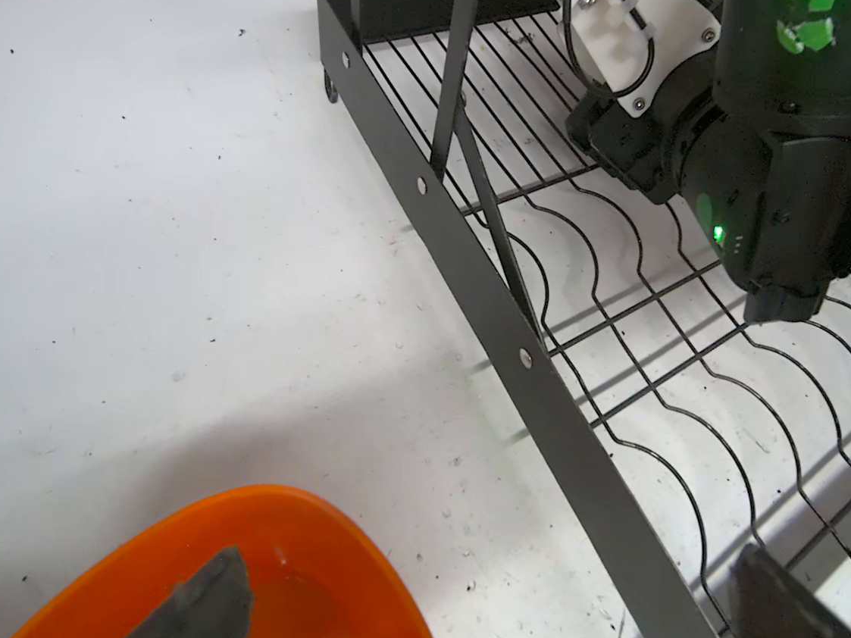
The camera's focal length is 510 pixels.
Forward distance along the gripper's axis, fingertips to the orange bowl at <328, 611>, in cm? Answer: Close to 6.4 cm.
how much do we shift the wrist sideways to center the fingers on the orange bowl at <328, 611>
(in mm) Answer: Estimate: 61 mm to the left.
